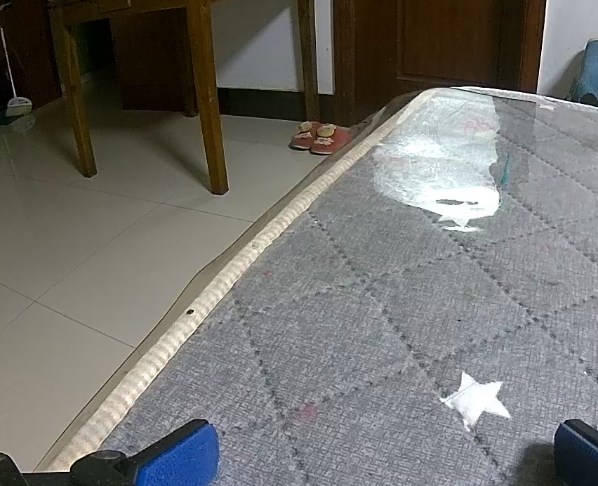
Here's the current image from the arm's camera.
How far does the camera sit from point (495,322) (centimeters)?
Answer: 19.7 cm.
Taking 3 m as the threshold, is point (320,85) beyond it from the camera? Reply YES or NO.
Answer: NO.
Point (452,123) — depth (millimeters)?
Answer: 397 mm.
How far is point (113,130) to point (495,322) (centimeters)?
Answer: 269.9 cm.
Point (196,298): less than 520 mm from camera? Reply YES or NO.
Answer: YES.
